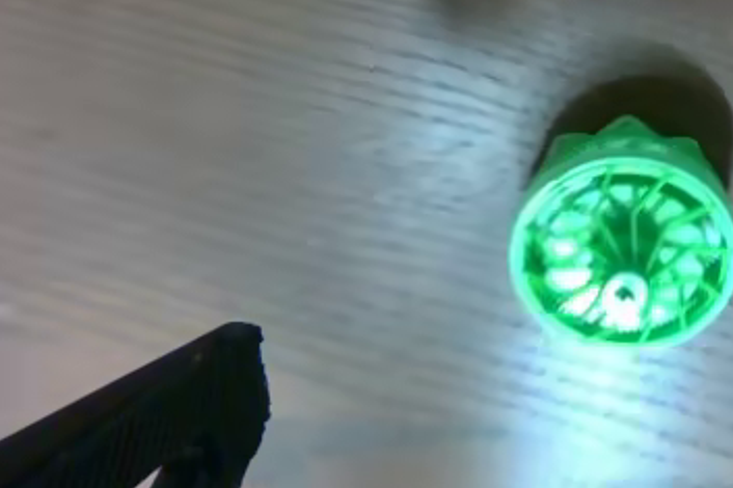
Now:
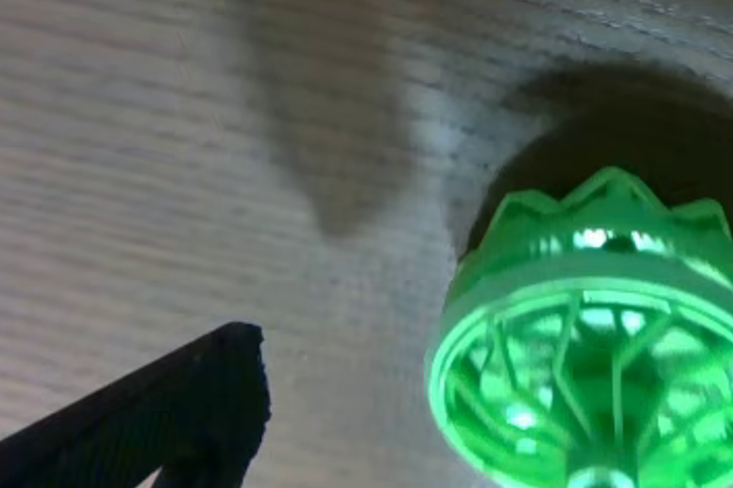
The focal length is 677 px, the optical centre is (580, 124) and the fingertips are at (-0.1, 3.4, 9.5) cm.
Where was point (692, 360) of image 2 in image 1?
[679, 217]
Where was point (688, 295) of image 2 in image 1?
[675, 168]
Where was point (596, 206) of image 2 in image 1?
[618, 131]
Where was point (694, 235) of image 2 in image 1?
[679, 147]
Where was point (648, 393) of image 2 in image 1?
[653, 240]
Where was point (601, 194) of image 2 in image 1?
[620, 127]
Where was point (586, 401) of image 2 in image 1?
[612, 238]
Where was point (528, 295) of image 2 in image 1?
[576, 172]
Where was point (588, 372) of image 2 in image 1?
[618, 231]
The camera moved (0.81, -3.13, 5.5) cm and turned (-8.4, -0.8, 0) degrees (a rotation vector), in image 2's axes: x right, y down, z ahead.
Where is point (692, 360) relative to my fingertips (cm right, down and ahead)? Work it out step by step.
Same point in image 1: (679, 217)
Lens distortion: small
Without the rotation = (679, 217) rotated by (8.4, 0.8, 0) degrees = (688, 117)
Parallax in y = 117 - 360 = -243 px
Pixels from centre = 117 - 124 = -7 px
Depth = (focal length * move down - pixels from centre * move ahead) / parallax = (677 * (-3.13) - (-7) * 5.5) / (-243) = (-2119.01 - (-38.5)) / (-243) = -2080.51 / (-243) = 8.6 cm
Right of the camera = (x - centre x) * depth / focal length = (692 - 580) * 8.6 / 677 = 1.4 cm
Down from the camera = (y - centre y) * depth / focal length = (360 - 124) * 8.6 / 677 = 3.0 cm
Offset = (right, down, depth) - fingertips = (1.4, 3.0, 8.6) - (-0.1, 3.4, 9.5) = (1.5, -0.4, -0.9) cm
Is that point where the fingertips would close? yes
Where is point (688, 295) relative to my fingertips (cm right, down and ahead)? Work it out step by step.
Same point in image 1: (675, 168)
Lens distortion: small
Without the rotation = (675, 168) rotated by (8.4, 0.8, 0) degrees = (685, 69)
Parallax in y = 69 - 295 = -226 px
Pixels from centre = 69 - 124 = -55 px
Depth = (focal length * move down - pixels from centre * move ahead) / parallax = (677 * (-3.13) - (-55) * 5.5) / (-226) = (-2119.01 - (-302.5)) / (-226) = -1816.51 / (-226) = 8.0 cm
Right of the camera = (x - centre x) * depth / focal length = (688 - 580) * 8.0 / 677 = 1.3 cm
Down from the camera = (y - centre y) * depth / focal length = (295 - 124) * 8.0 / 677 = 2.0 cm
Offset = (right, down, depth) - fingertips = (1.3, 2.0, 8.0) - (-0.1, 3.4, 9.5) = (1.4, -1.4, -1.5) cm
Is that point where the fingertips would close? no
